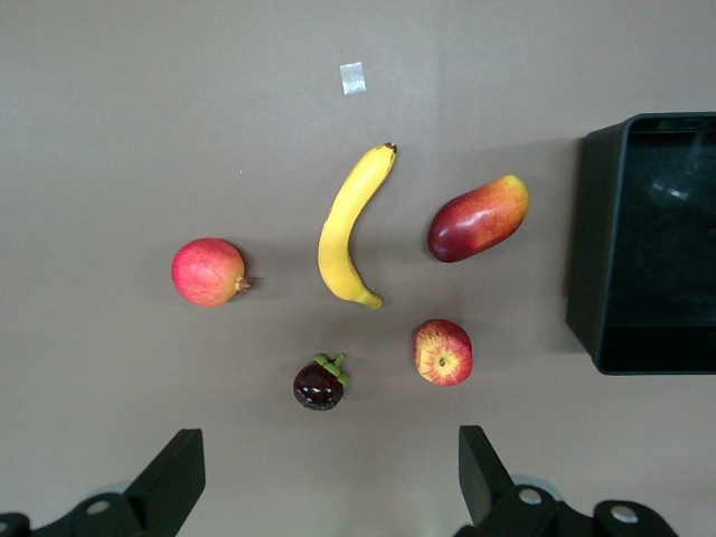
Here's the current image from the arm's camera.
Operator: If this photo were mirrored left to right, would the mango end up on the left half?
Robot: yes
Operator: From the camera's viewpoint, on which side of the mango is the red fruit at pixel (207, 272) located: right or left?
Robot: left
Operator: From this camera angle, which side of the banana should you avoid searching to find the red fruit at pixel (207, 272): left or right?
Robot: right
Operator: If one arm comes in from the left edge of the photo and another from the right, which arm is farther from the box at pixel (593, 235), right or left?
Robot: left
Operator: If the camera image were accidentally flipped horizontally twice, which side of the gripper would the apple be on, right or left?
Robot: right
